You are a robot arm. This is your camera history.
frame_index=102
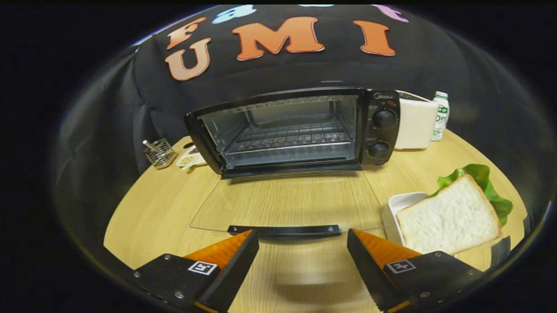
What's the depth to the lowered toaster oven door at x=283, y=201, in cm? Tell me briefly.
Estimated at 30 centimeters.

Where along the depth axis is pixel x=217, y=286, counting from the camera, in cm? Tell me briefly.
Roughly 6 centimeters.

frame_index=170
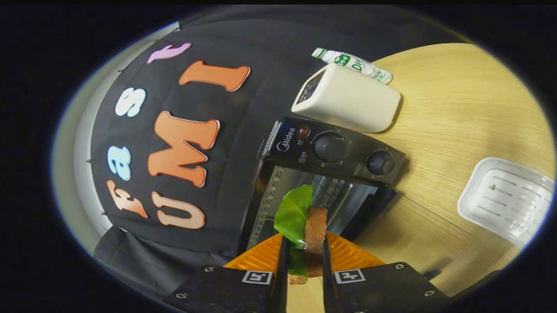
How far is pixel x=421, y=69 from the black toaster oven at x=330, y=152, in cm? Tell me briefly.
It's about 26 centimeters.

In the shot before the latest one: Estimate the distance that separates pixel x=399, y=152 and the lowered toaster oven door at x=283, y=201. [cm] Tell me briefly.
About 30 centimeters, straight-line.

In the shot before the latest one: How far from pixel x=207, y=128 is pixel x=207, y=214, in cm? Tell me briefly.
About 19 centimeters apart.

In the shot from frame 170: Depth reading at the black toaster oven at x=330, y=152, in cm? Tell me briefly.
That's 18 centimeters.

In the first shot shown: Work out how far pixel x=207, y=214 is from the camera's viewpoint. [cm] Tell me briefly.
Around 32 centimeters.

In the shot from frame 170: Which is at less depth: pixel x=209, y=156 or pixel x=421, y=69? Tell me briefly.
Closer: pixel x=421, y=69

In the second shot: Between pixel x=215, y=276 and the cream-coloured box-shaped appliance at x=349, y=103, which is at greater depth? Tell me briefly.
Farther: the cream-coloured box-shaped appliance at x=349, y=103

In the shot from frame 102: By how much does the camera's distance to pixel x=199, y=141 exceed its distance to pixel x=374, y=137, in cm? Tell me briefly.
Something like 6 centimeters.

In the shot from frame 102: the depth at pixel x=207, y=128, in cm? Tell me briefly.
About 32 centimeters.

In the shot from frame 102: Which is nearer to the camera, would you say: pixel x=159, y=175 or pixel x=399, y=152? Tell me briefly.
Pixel x=399, y=152, by the look of it.

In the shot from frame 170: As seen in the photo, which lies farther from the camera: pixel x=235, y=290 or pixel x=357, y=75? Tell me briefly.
Looks like pixel x=357, y=75.

